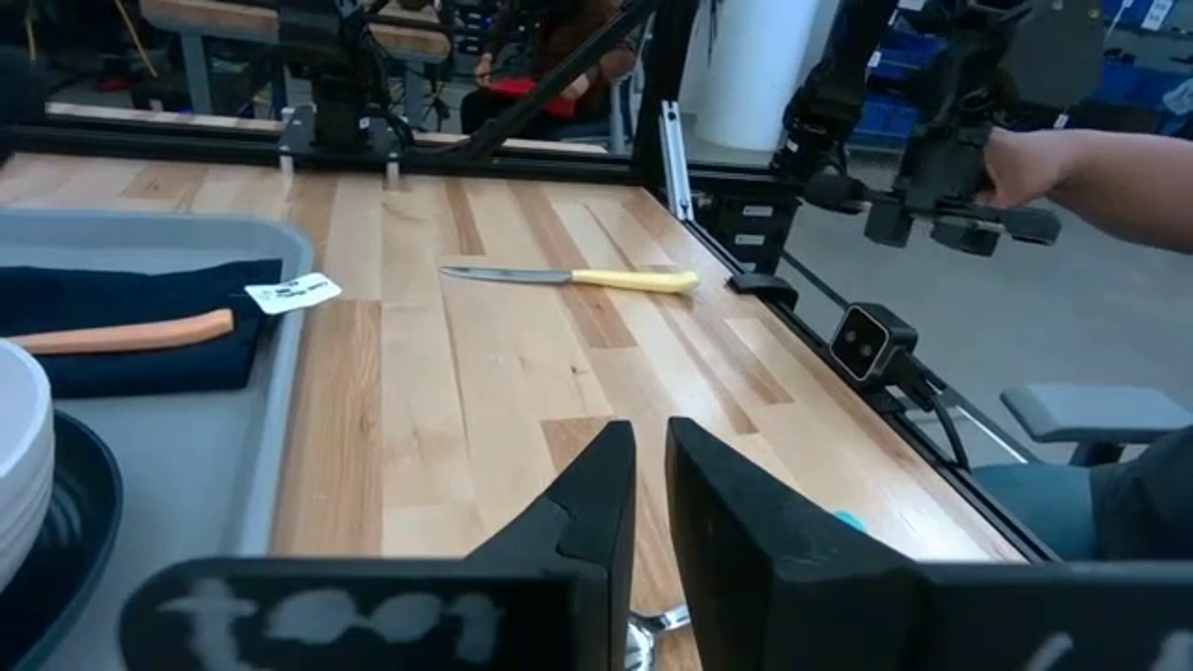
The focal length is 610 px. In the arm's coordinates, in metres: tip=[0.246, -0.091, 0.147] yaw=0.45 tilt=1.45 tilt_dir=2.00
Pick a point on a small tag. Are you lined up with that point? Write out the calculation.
Small tag: at (308, 289)
Where the gripper would land if lowered vertically: below the image
Offset right in the image ≈ -0.183 m
Offset up in the image ≈ 0.269 m
Image right, in the arm's axes = (cos(yaw), sin(yaw)) = (cos(0.45), sin(0.45)) = (0.900, 0.435)
Image up, in the arm's axes = (-sin(yaw), cos(yaw)) = (-0.435, 0.900)
Move = offset right · image right + offset up · image up = -0.183 · (0.900, 0.435) + 0.269 · (-0.435, 0.900) = (-0.282, 0.162) m
Goal = tip + move = (0.246, -0.091) + (-0.282, 0.162) = (-0.036, 0.071) m
Length of the move = √((-0.282)² + 0.162²) = 0.325 m
Lined up (within 0.02 m)? 0.325 ≥ 0.02, so no
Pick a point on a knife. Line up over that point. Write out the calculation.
Knife: at (664, 282)
Where the gripper would land if lowered vertically: below the image
Offset right in the image ≈ 0.063 m
Offset up in the image ≈ 0.398 m
Image right, in the arm's axes = (cos(yaw), sin(yaw)) = (cos(0.45), sin(0.45)) = (0.900, 0.435)
Image up, in the arm's axes = (-sin(yaw), cos(yaw)) = (-0.435, 0.900)
Move = offset right · image right + offset up · image up = 0.063 · (0.900, 0.435) + 0.398 · (-0.435, 0.900) = (-0.116, 0.386) m
Goal = tip + move = (0.246, -0.091) + (-0.116, 0.386) = (0.130, 0.295) m
Length of the move = √((-0.116)² + 0.386²) = 0.403 m
Lined up to begin with (within 0.02 m)? 0.403 ≥ 0.02, so no
